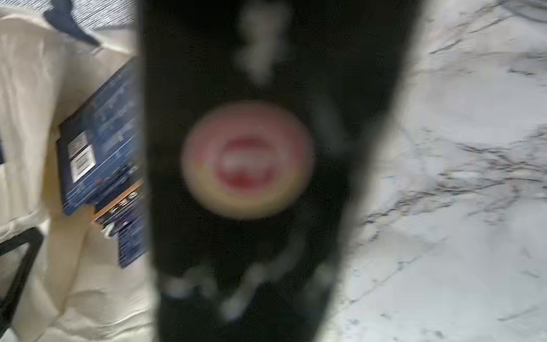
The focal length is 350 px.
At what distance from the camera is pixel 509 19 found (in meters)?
0.38

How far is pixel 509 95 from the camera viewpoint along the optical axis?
34.9cm

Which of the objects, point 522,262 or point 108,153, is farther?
point 108,153

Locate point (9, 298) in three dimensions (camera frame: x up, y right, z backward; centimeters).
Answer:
(-10.3, -23.2, -28.9)

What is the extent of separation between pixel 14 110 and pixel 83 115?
85 millimetres

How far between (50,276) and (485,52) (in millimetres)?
485

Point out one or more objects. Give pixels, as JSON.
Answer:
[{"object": "yellow title", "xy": [267, 80]}]

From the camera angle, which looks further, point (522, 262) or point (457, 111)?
point (457, 111)

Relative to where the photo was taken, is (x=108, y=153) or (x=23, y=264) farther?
(x=108, y=153)

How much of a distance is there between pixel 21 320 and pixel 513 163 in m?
0.44

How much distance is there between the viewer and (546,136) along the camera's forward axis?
0.32 metres

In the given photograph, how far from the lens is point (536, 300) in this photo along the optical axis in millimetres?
281

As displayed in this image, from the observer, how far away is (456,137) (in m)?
0.35

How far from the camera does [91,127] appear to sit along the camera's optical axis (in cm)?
36.4

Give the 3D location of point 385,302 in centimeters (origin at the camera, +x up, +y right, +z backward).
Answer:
(-9.5, 8.6, -31.9)

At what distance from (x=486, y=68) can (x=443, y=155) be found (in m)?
0.10

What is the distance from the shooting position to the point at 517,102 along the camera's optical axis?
1.129 ft

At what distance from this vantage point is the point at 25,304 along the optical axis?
0.992 feet
